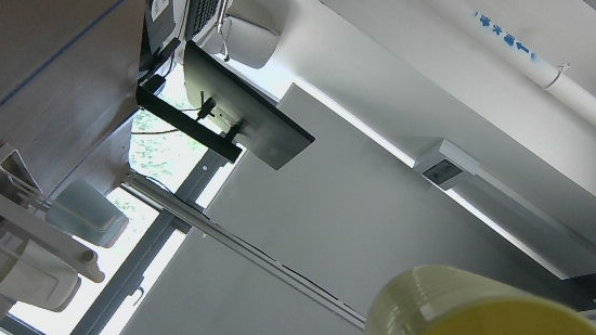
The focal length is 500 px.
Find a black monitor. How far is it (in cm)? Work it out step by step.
Position in the image: (247, 118)
Opposite edges: (183, 67), (295, 155)
Size in pixels = sqrt((295 - 183)**2 + (155 - 67)**2) = 142 px
True size ~ 31.2 cm
Distance = focal length * true size / size in pixels = 500 * 31.2 / 142 = 109.9 cm
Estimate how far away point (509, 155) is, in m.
2.56
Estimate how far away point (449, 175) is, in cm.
275.7
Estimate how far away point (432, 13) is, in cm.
251.2
